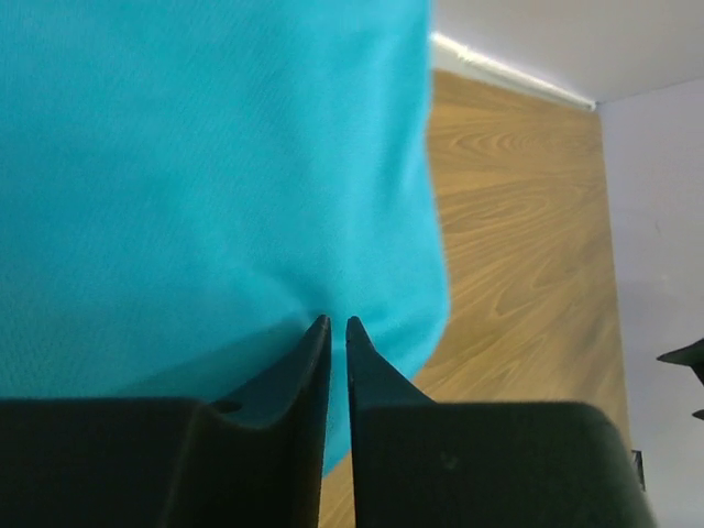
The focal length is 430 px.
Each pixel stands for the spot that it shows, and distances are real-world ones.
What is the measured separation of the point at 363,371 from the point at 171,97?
92 millimetres

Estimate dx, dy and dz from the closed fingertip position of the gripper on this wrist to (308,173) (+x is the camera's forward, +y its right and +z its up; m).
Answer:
(0.001, -0.010, 0.052)

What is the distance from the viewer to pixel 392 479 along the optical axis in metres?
0.030

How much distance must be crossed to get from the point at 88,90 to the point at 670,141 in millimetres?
969

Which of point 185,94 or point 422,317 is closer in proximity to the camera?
point 185,94

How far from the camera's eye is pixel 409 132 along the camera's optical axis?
0.186 m

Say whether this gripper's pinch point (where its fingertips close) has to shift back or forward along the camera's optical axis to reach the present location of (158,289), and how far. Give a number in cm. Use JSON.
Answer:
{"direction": "back", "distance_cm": 3.1}

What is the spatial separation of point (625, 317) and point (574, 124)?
444 mm

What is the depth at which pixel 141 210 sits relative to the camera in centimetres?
11.5

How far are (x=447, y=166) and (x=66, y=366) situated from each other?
340 mm

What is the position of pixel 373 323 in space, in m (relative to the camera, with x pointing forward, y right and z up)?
(0.176, 0.008, -0.022)

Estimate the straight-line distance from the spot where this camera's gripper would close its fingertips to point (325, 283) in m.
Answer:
0.016

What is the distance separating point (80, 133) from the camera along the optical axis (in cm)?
10.5

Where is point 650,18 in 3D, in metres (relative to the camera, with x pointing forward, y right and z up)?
(0.431, 0.299, 0.254)

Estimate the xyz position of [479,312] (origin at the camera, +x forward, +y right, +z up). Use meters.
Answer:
(0.420, 0.121, -0.043)

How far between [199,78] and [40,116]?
43mm

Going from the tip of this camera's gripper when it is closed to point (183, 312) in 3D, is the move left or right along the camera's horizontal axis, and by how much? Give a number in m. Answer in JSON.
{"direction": "left", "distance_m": 0.043}

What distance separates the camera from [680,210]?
2.636 feet

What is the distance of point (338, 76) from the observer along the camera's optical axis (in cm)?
15.6

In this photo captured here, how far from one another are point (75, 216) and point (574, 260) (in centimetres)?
68.9

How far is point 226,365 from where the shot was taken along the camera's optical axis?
131mm

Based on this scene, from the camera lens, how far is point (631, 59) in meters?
0.573

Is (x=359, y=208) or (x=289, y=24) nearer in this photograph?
(x=289, y=24)

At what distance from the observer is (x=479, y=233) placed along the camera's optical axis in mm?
426

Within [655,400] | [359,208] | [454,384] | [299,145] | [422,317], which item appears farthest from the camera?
[655,400]

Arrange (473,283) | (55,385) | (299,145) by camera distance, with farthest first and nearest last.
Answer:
(473,283), (299,145), (55,385)
